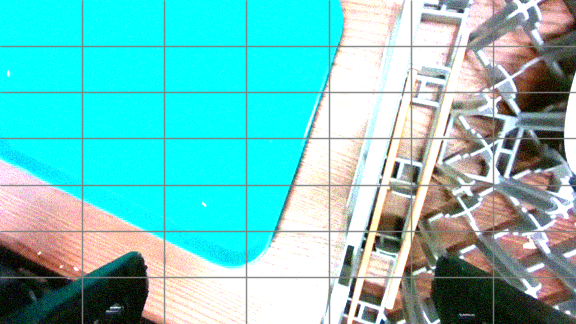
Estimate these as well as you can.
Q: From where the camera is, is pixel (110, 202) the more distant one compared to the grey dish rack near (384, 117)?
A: yep
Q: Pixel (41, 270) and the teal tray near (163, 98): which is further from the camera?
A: pixel (41, 270)
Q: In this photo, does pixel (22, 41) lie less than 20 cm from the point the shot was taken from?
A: nope
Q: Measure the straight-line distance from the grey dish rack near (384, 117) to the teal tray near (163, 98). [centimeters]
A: 25.4 cm
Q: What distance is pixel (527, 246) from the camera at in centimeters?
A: 25.6 cm
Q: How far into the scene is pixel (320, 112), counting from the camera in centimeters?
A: 29.2 cm
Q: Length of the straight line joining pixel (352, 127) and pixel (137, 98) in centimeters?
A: 24.2 cm
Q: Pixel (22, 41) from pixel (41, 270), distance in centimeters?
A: 30.4 cm
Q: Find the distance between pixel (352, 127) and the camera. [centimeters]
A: 28.6 cm
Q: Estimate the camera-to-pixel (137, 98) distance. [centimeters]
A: 34.3 cm
